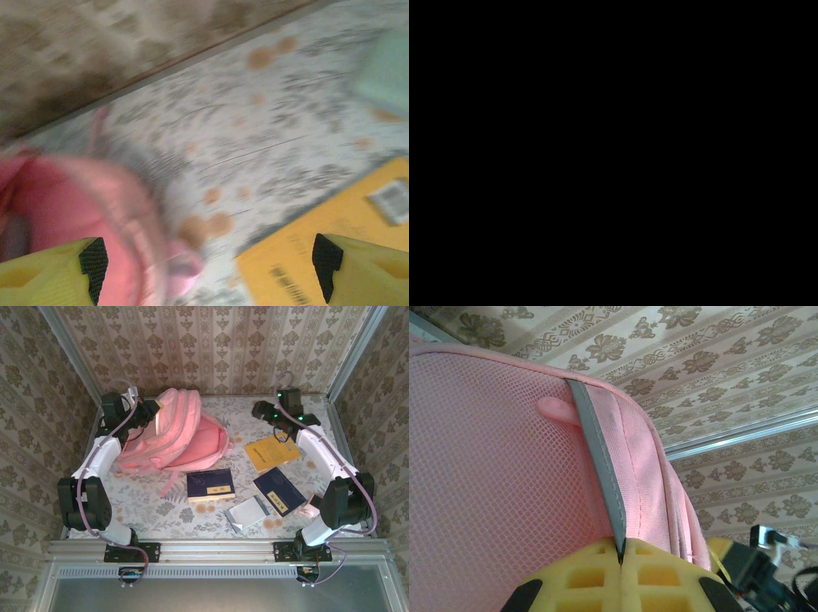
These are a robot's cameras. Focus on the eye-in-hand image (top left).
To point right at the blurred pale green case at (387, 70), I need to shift 7 inches to the right and 2 inches up.
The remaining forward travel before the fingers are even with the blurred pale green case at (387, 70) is 7 inches.
